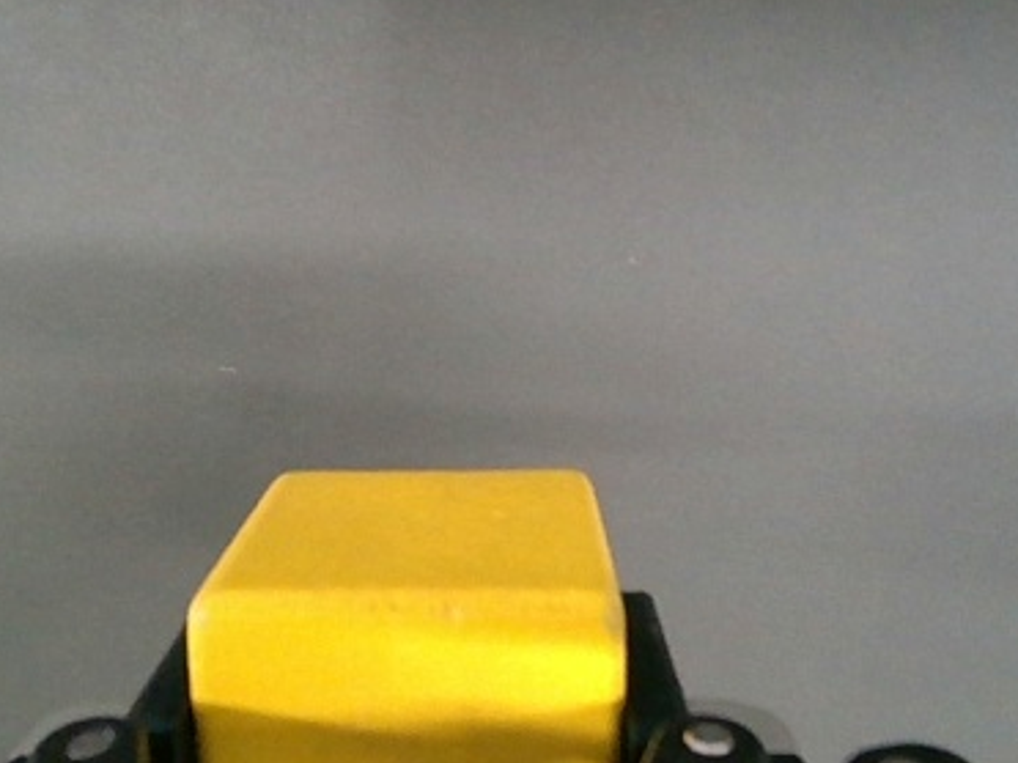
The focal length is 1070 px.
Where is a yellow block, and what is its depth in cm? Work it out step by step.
Location: (407, 638)
Opposite edges: (196, 706), (618, 706)
Span in pixels = 618 − 196 = 422 px
Physical span ≈ 4.9 cm
Distance = focal length × physical span / span in pixels = 1070 × 4.9 / 422 = 12.4 cm
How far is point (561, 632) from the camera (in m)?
0.12
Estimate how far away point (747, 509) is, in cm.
37.2
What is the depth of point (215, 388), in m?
0.38
